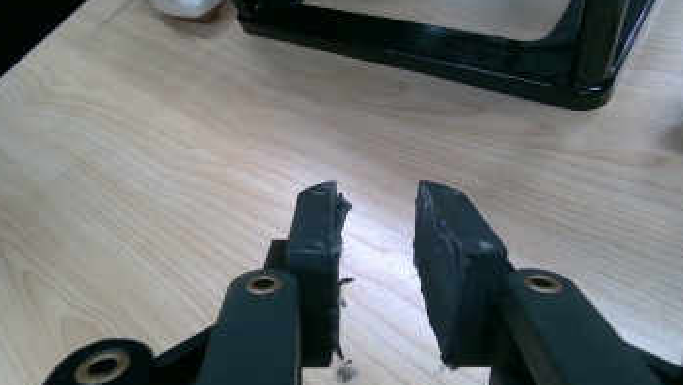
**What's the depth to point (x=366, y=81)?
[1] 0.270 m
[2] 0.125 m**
[1] 0.270 m

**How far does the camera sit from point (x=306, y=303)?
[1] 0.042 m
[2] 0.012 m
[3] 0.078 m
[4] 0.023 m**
[3] 0.078 m

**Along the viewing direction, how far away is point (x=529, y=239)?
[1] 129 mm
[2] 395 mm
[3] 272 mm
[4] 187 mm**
[4] 187 mm

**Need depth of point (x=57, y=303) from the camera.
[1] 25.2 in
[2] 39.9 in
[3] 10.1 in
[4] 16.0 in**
[3] 10.1 in

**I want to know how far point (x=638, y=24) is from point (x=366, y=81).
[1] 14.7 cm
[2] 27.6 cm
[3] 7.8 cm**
[1] 14.7 cm

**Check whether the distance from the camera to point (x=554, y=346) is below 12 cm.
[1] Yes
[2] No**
[1] Yes

